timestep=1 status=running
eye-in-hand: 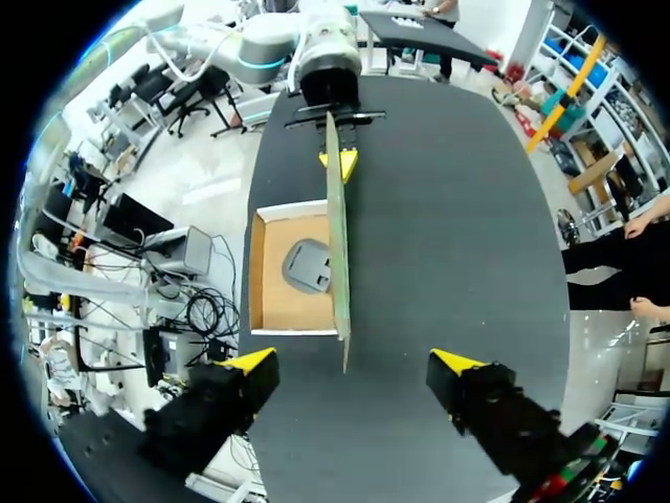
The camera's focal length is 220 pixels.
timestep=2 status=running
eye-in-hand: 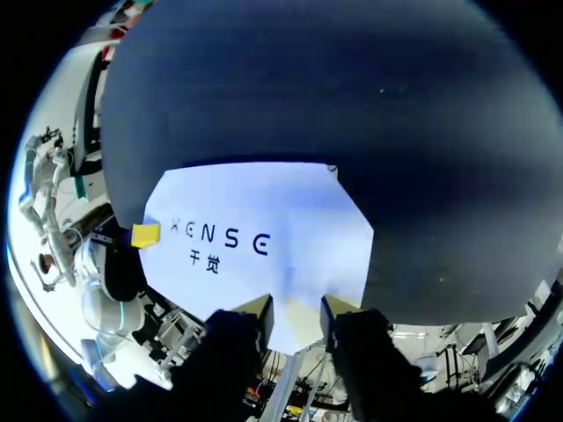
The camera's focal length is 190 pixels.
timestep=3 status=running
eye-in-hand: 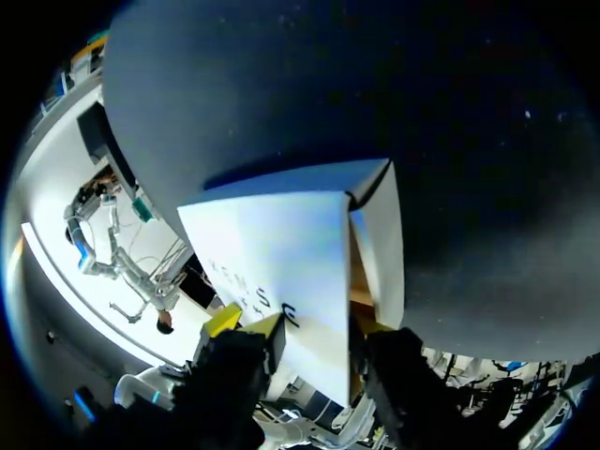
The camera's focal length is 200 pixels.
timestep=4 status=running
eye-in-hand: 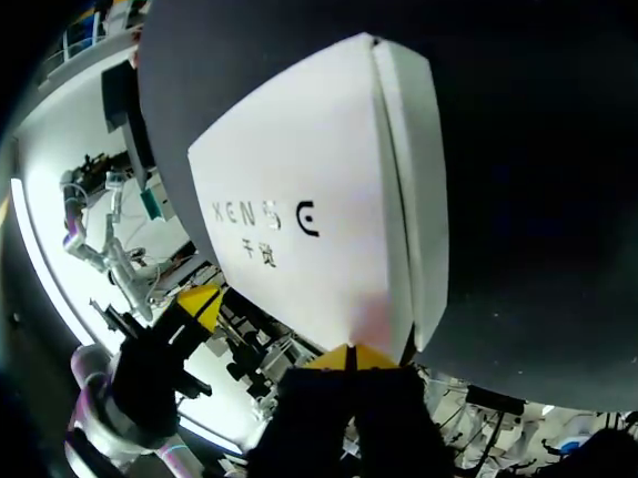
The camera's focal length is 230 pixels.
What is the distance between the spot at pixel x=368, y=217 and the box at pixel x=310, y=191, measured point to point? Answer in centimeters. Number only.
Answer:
2.5
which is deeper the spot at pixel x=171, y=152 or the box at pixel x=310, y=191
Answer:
spot at pixel x=171, y=152
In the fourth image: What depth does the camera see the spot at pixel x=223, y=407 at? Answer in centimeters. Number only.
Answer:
290.9
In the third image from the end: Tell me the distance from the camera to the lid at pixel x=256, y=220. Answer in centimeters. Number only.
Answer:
14.4
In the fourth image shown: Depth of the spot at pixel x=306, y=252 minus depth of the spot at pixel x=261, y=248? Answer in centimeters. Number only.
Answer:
-3.0
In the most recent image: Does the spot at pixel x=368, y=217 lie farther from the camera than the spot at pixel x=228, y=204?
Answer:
nope
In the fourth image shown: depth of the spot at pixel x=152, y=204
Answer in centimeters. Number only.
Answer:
209.4
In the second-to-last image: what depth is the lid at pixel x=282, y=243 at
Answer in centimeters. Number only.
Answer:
8.4
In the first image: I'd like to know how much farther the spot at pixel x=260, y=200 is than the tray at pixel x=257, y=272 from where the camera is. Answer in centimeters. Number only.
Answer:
5.1
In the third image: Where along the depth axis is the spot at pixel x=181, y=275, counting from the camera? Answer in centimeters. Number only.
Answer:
155.8
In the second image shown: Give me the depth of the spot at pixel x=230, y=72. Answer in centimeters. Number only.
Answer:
13.9
